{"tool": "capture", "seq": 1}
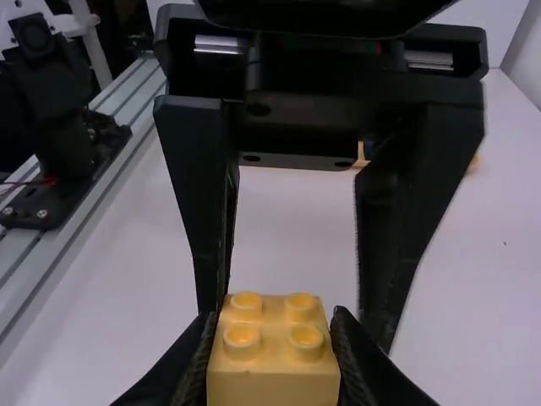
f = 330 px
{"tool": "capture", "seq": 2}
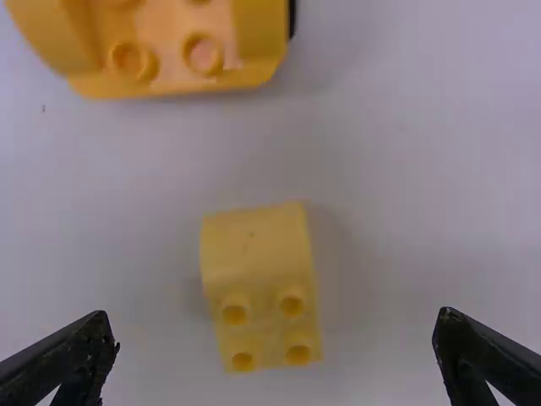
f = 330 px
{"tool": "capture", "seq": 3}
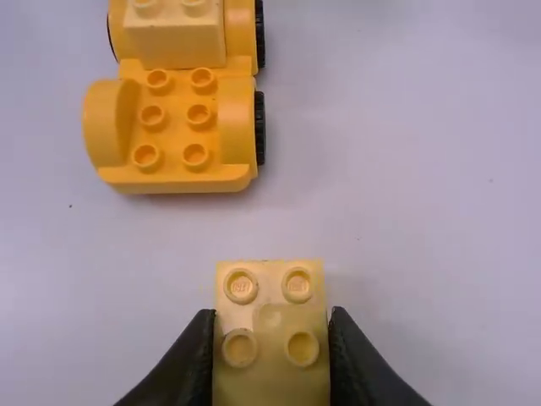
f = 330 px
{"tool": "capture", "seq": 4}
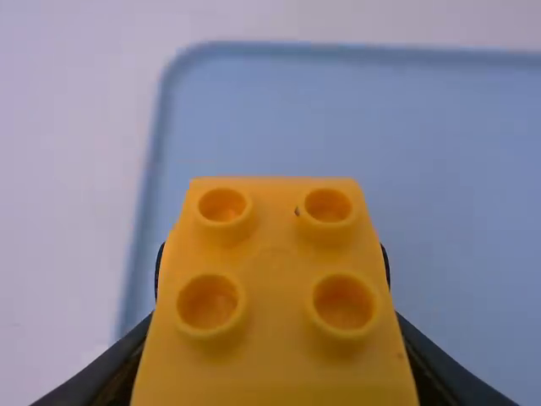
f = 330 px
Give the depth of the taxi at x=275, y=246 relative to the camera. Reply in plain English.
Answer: It's roughly 6.9cm from the lens.
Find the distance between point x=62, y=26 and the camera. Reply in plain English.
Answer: I'd estimate 23.2cm.
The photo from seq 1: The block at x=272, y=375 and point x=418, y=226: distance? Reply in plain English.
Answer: Approximately 6.1cm.
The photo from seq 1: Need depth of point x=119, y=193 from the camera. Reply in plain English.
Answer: About 44.7cm from the camera.
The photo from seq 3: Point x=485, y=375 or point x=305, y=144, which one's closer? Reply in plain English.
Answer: Point x=485, y=375 is nearer the lens.
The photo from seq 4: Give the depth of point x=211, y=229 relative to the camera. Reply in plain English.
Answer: The camera is 6.7cm from point x=211, y=229.
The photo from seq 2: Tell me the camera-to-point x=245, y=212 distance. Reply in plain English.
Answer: Around 10.2cm.
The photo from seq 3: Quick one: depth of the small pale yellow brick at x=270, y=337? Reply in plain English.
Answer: Estimated at 8.8cm.
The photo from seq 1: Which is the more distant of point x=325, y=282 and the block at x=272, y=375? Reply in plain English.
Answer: I'd go with point x=325, y=282.
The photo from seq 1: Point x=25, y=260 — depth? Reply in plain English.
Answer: Around 33.4cm.
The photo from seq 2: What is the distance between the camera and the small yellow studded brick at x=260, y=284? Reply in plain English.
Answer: 9.0cm.
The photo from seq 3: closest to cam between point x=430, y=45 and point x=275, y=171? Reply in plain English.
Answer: Point x=275, y=171, by the look of it.
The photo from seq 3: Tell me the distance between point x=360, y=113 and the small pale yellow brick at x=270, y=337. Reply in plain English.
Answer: Estimated: 9.9cm.
